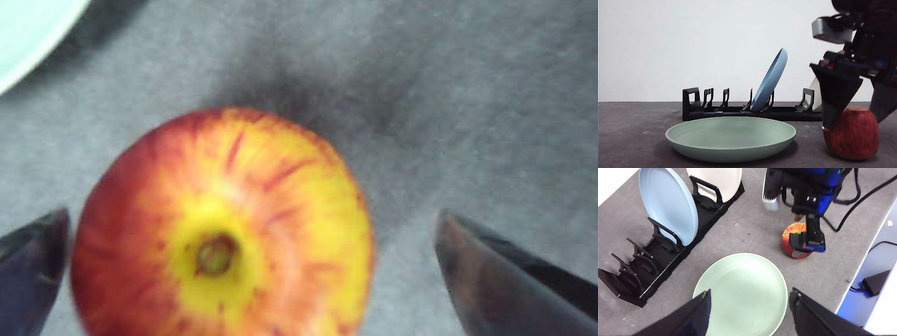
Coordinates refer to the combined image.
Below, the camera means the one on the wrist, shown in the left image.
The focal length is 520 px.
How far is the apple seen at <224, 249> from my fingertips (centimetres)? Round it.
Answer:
2 cm
